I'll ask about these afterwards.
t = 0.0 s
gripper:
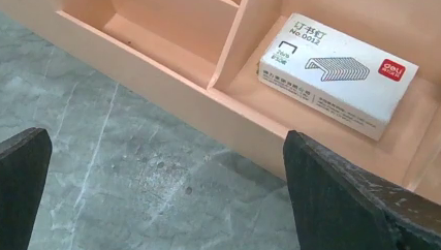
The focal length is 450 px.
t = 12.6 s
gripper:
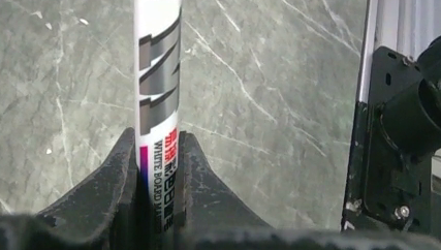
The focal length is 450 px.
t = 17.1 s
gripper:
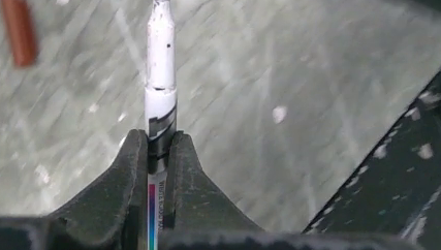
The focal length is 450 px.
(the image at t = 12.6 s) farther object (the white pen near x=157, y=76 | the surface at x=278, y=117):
The surface at x=278, y=117.
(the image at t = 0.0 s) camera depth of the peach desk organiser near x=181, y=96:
193 mm.
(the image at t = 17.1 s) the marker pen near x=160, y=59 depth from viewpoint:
124 mm.
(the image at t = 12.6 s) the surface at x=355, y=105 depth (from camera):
471 mm.
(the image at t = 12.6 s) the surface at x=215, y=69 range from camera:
425 mm.
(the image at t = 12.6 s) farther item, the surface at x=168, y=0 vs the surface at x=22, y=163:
The surface at x=22, y=163.
